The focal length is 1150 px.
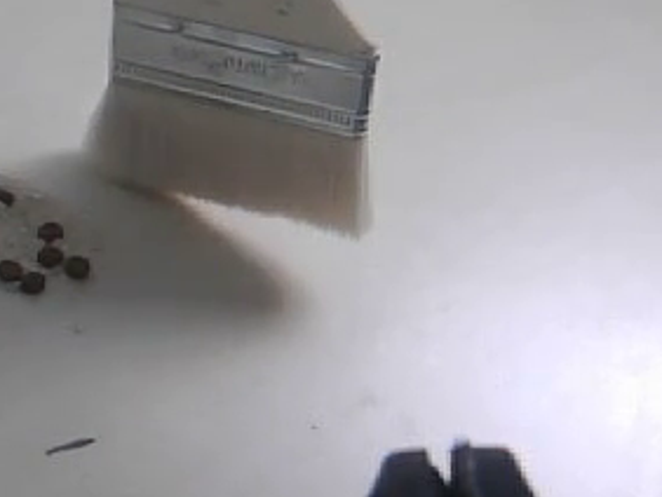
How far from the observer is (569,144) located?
561 mm

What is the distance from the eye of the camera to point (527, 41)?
2.090 ft

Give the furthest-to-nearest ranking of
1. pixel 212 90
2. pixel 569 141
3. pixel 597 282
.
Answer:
1. pixel 569 141
2. pixel 597 282
3. pixel 212 90

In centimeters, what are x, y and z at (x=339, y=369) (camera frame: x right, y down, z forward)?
(0.3, 4.0, 38.7)

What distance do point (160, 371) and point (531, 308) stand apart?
0.158 m

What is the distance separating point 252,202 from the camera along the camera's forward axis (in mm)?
419

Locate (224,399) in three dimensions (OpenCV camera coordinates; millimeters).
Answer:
(-32, 46, 360)

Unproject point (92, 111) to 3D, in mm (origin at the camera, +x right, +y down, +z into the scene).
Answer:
(-91, -53, 453)

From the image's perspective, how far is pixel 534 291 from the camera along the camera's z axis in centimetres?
45.7

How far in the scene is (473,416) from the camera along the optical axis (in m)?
0.390

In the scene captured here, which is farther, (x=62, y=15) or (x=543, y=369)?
(x=62, y=15)

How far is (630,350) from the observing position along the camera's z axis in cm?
44.9

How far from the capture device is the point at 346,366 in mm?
390

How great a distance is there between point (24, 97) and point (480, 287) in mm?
186

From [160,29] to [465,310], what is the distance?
151mm

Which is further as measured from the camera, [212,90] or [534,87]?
[534,87]

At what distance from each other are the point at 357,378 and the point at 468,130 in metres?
0.190

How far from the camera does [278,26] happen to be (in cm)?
37.6

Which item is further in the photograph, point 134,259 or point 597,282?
point 597,282

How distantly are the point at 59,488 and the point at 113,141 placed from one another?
0.468 feet

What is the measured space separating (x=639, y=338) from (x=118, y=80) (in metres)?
0.224

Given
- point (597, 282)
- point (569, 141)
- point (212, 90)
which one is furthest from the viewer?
point (569, 141)

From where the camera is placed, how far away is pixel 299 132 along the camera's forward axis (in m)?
0.395
